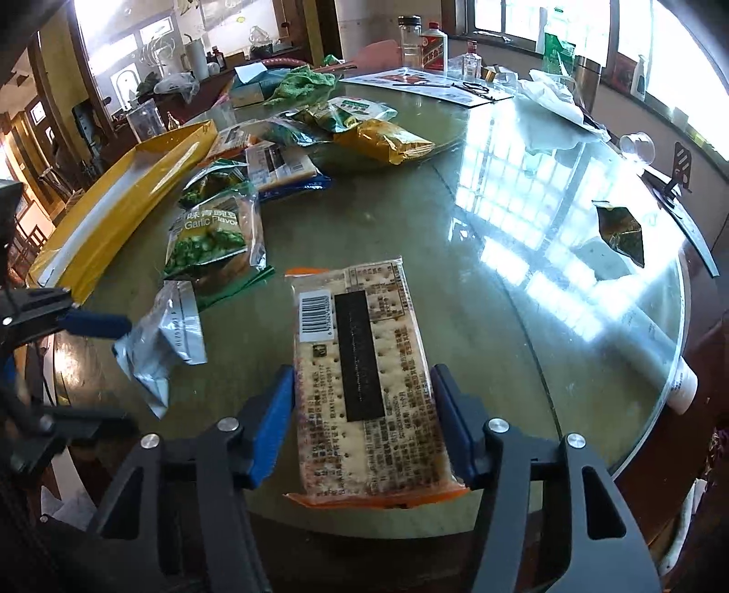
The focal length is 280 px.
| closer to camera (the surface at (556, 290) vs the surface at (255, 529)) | The surface at (255, 529) |
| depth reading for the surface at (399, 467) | 3.4 inches |
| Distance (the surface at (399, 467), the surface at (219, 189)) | 8.4 inches |
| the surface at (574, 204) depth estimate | 8.6 inches |
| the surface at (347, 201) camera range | 9.6 inches |
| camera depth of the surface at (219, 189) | 7.3 inches |
